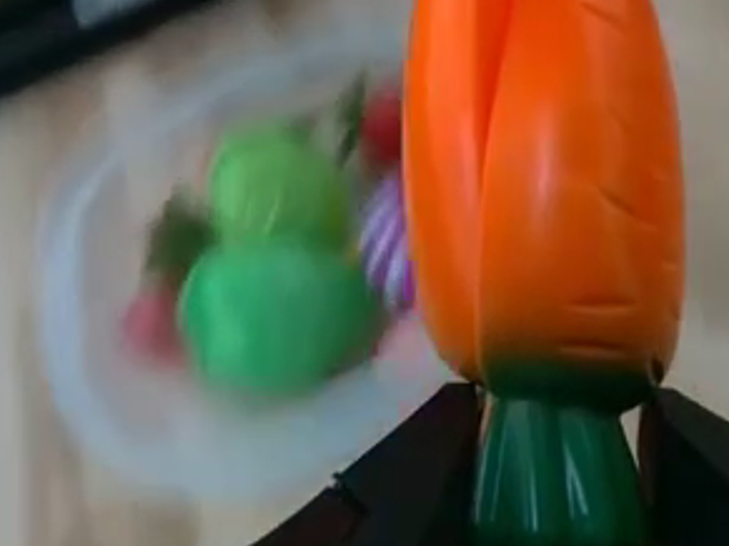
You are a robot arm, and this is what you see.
How far into the scene is the spot at x=620, y=329, counting from the camera? Answer in centimeters.
8.8 cm
Tell me the distance from the viewpoint to the spot at x=695, y=484. Answer in centimeters.
7.9 cm
The spot at x=707, y=457 or the spot at x=434, y=284, which one's closer?
The spot at x=707, y=457
Is the spot at x=467, y=356 more distant from the camera than 4 cm?
Yes
In this picture, how far from the camera is the spot at x=567, y=149? Answer in centimeters.
8.8 cm
Could you estimate how far the spot at x=427, y=234 is from the camera? Answer in centimeters.
9.9 cm
